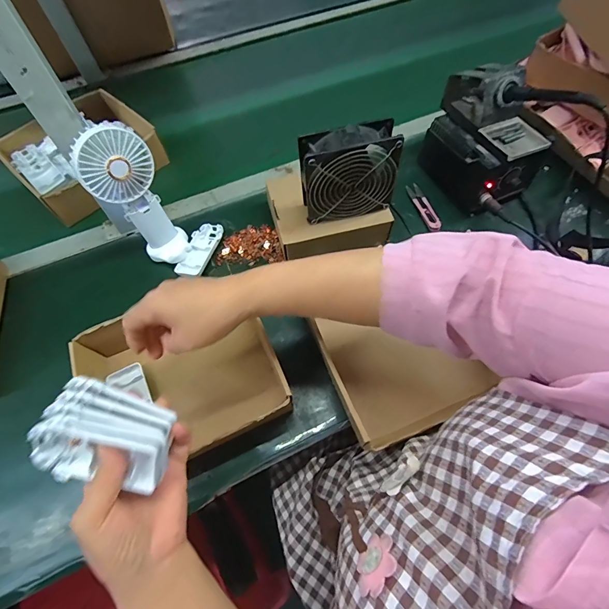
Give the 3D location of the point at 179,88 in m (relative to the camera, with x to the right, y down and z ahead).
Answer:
(-0.266, -0.460, 0.763)

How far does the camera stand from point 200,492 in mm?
405

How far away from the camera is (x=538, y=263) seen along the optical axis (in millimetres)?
274

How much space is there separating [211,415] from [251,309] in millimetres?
194

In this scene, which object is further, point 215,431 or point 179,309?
point 215,431

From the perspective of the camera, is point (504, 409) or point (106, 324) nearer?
point (504, 409)

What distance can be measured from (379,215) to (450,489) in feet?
1.180

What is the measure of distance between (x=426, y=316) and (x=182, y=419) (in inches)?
12.14

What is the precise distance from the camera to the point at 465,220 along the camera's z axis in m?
0.575

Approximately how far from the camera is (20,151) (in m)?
0.597

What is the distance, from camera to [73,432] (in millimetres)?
263

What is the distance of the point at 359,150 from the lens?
41.9 centimetres

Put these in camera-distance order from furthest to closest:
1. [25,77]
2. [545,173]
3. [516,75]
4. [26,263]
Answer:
[545,173]
[26,263]
[516,75]
[25,77]

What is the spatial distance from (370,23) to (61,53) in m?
0.693

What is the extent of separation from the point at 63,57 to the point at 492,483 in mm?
975

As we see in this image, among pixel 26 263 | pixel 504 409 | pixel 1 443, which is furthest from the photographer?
pixel 26 263

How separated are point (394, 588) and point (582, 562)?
12.2cm

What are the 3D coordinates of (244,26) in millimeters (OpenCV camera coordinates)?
(-144, -669, 862)

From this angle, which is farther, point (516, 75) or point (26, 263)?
point (26, 263)

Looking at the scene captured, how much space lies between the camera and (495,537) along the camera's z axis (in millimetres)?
192

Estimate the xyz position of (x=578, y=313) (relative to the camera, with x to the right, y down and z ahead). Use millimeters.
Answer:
(178, 6, 233)

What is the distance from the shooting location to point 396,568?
0.239 m

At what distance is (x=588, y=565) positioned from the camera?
6.06 inches
